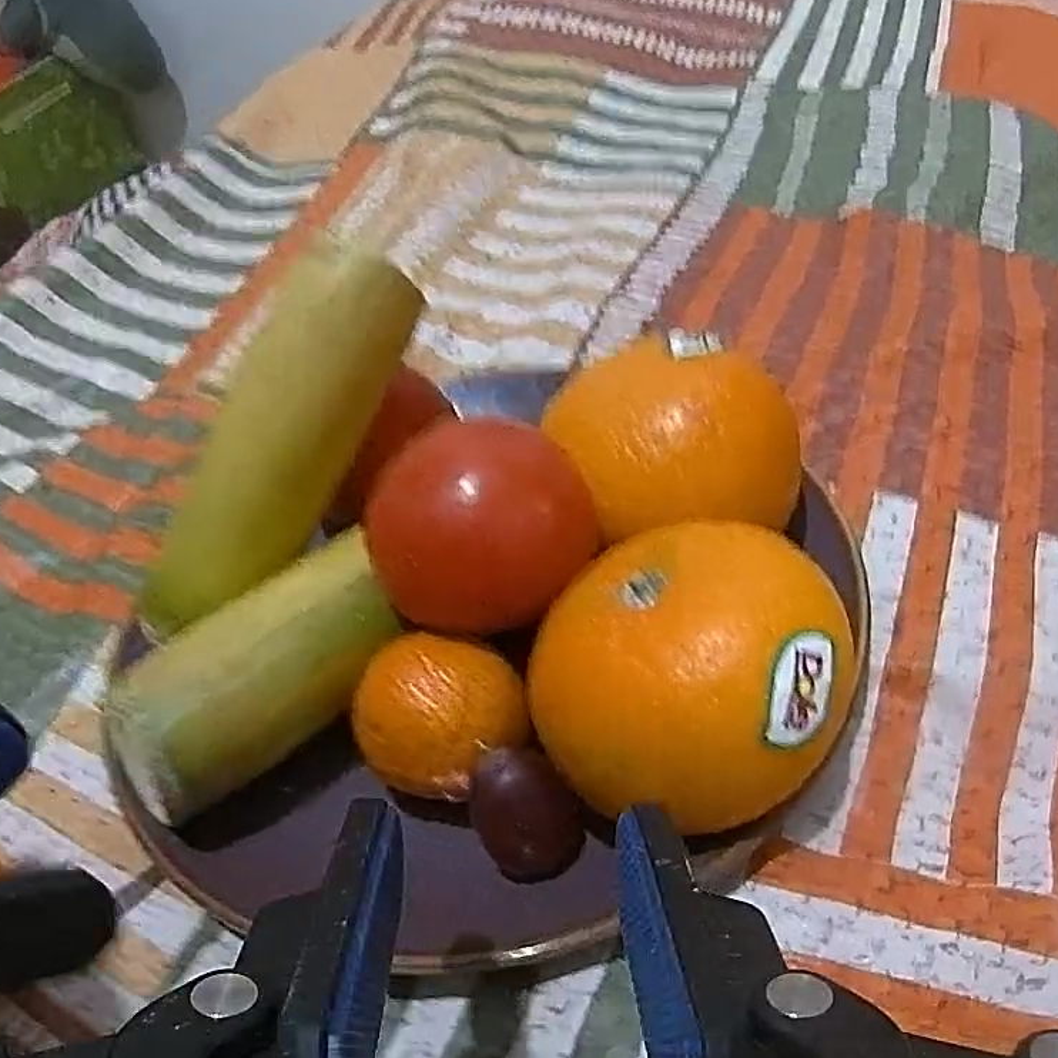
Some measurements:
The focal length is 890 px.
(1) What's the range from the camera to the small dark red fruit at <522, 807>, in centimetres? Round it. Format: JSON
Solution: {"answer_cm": 16}
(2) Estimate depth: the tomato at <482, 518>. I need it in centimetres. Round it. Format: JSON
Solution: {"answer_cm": 17}
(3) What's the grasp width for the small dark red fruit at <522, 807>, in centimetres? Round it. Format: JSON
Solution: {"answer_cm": 2}
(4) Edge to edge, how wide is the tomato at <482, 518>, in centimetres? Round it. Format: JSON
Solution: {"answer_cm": 4}
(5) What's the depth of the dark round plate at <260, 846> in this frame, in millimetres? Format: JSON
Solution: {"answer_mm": 187}
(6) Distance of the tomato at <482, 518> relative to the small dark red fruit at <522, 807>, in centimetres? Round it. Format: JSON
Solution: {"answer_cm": 6}
